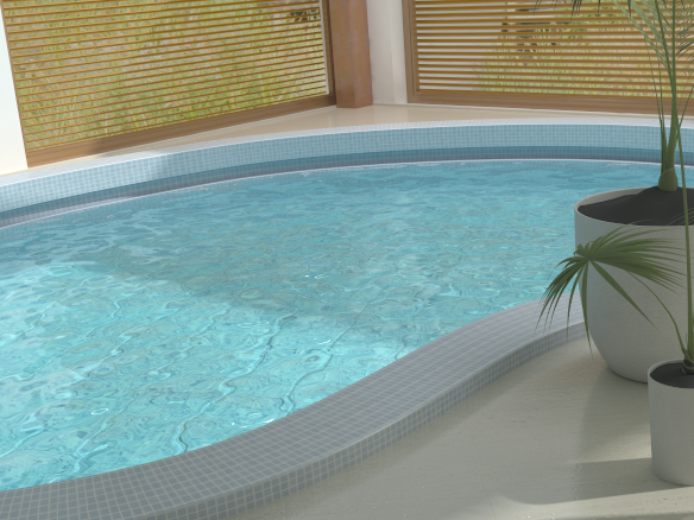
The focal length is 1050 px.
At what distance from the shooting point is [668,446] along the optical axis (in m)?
3.13

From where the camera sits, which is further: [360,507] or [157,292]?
[157,292]

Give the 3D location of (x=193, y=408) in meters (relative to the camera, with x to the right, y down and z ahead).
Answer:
(-0.68, 0.66, 4.67)

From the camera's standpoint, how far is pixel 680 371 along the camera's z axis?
10.3 ft

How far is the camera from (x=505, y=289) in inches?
237

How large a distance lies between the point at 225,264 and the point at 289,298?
0.98 metres

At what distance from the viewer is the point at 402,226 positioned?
7.64m

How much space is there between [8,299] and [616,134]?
5.41 m

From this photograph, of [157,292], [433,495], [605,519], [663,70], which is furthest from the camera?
[663,70]

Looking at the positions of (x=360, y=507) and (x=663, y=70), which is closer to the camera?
(x=360, y=507)

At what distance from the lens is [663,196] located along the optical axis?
381 cm

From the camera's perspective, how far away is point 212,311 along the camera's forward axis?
6010mm

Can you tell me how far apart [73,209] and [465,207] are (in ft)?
10.9

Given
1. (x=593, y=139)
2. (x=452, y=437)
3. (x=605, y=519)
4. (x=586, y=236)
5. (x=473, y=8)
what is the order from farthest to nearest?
(x=473, y=8) > (x=593, y=139) > (x=586, y=236) > (x=452, y=437) > (x=605, y=519)

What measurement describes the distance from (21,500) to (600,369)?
2182 mm

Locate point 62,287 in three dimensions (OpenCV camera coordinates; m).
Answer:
(-1.79, 0.18, 6.71)

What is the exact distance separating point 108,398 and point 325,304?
5.02 feet

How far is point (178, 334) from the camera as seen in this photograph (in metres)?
5.67

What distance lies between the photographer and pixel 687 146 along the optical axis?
29.1 feet

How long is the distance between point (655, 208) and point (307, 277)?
3121 millimetres

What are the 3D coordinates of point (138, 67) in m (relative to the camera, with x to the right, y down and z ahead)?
(-3.25, -3.01, 16.75)

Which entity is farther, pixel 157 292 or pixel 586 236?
pixel 157 292

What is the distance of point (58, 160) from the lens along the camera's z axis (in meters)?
9.88
